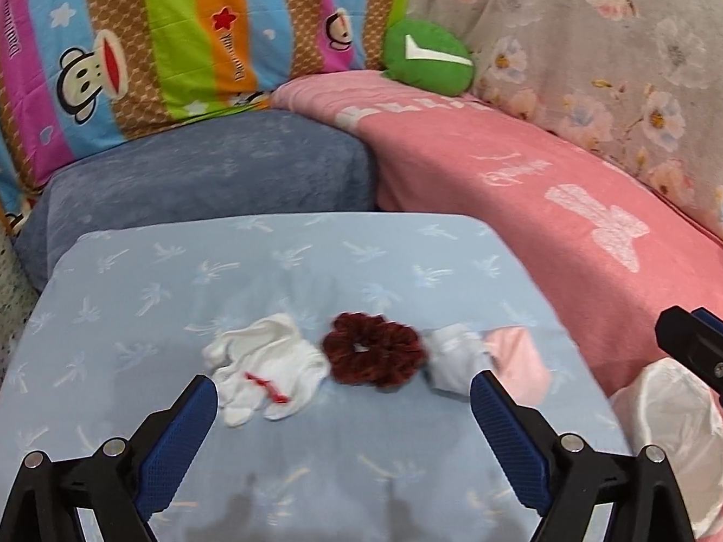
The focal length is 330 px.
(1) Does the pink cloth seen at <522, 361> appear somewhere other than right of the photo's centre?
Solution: no
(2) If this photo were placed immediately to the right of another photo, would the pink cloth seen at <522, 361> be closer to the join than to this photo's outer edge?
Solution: no
